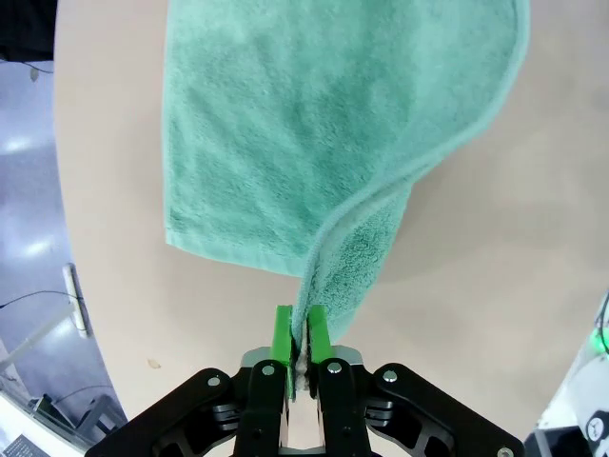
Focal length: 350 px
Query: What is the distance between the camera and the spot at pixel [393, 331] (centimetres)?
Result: 30.2 centimetres.
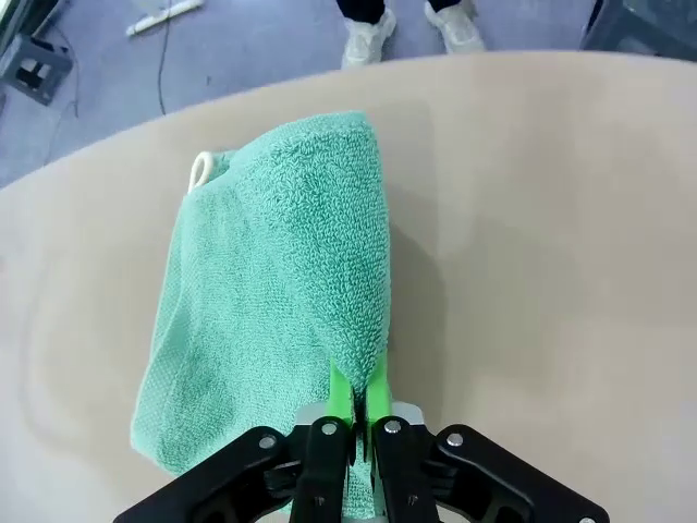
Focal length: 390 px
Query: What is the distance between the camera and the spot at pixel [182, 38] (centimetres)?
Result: 142.3 centimetres.
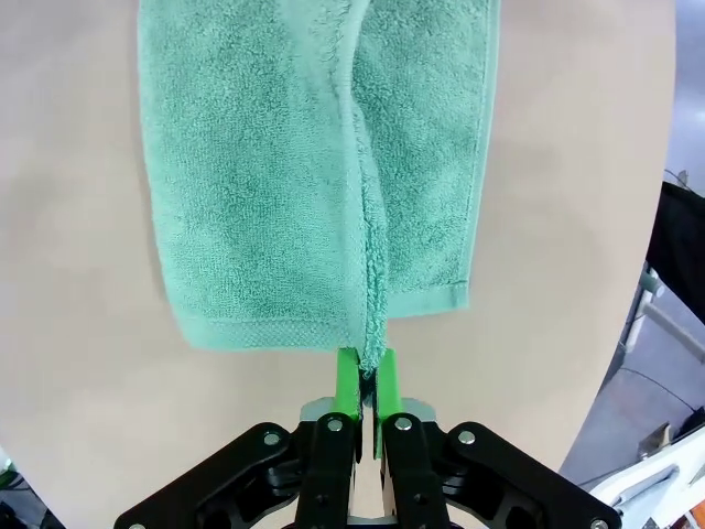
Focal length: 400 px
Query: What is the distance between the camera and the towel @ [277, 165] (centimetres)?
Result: 19.1 centimetres.
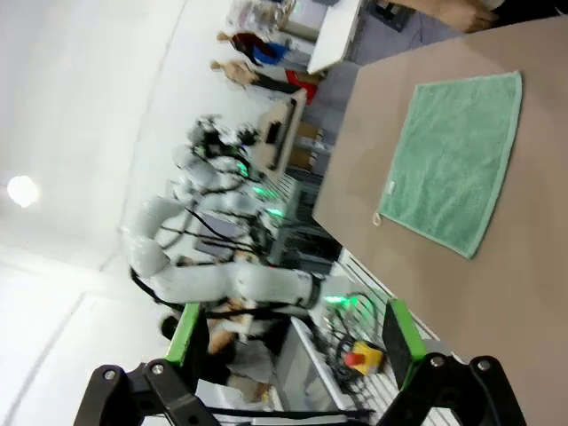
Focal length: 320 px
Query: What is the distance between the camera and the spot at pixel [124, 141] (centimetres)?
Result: 461.9 centimetres.
